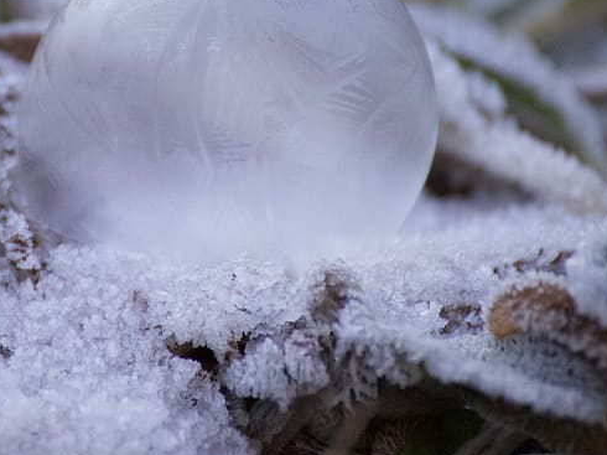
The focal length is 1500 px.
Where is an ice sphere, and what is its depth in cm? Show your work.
Pixel: (227, 101)
Edges: (19, 119), (431, 78)
Apparent size = sqrt((431 - 19)^2 + (119 - 78)^2) = 414 px
Actual size: about 6.0 cm
Distance from the camera = focal length * actual size / apparent size = 1500 * 6.0 / 414 = 21.7 cm
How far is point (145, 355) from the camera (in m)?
0.21
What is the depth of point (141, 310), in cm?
21.6
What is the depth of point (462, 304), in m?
0.22
